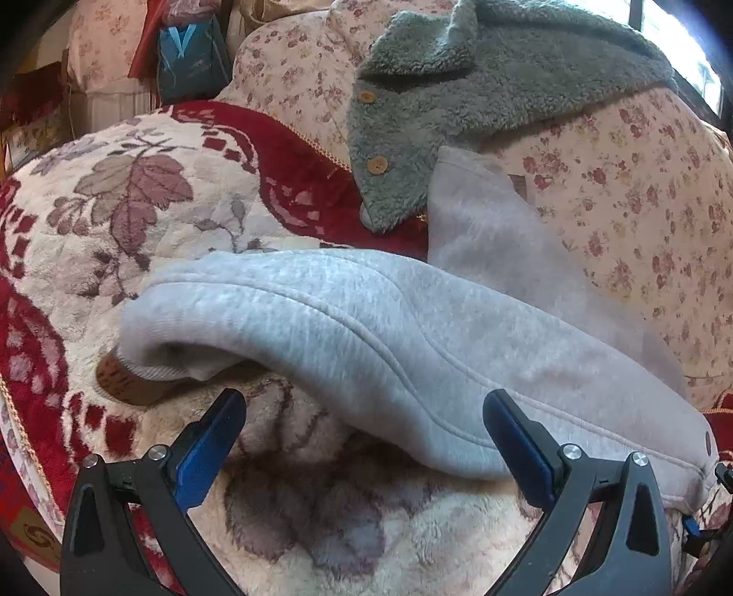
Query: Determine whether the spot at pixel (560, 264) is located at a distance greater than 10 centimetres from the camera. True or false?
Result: true
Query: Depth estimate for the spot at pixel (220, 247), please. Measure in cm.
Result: 28 centimetres
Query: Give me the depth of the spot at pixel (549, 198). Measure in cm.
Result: 30 centimetres
